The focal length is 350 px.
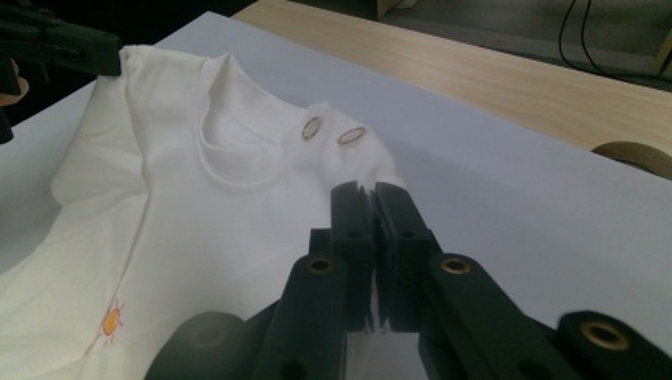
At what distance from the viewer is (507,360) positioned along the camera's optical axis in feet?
0.154

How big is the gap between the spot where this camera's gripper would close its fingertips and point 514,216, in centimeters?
12.1

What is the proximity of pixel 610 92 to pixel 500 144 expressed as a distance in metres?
0.119

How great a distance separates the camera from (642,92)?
25.8 cm

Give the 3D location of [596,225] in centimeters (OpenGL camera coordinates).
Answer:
(13.9, -1.9, -18.2)

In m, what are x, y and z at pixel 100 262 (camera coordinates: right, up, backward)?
(-0.156, -0.049, -0.227)

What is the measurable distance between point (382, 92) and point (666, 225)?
0.663 ft

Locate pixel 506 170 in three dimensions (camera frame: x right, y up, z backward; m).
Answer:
(0.107, 0.012, -0.215)

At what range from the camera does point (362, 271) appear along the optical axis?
77 mm

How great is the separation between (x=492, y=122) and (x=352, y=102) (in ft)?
0.365

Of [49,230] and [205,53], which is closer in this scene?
[49,230]

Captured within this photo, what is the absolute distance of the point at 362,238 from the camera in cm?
7.6

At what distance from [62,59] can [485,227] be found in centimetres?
28.9

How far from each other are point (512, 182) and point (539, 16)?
159.6 cm

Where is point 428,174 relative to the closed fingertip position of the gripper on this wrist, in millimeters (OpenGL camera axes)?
(51, 16, -109)

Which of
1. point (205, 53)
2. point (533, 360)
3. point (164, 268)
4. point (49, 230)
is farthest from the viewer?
point (205, 53)

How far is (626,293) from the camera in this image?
0.158 m

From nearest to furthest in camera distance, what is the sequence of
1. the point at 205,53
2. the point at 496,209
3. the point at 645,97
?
the point at 496,209, the point at 645,97, the point at 205,53

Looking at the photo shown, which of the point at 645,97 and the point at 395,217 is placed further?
the point at 645,97

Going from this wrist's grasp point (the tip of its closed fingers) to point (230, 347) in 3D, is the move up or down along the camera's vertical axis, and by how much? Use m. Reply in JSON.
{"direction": "down", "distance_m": 0.018}

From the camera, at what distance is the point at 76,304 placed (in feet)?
0.706

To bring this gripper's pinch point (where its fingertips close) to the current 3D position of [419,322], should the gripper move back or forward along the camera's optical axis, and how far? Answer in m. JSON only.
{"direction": "back", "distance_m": 0.035}

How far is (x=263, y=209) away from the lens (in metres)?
0.208

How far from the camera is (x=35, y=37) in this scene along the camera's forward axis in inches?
8.68

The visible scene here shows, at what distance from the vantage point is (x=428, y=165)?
227 millimetres

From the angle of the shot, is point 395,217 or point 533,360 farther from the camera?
point 395,217

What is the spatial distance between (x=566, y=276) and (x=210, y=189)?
8.36 inches
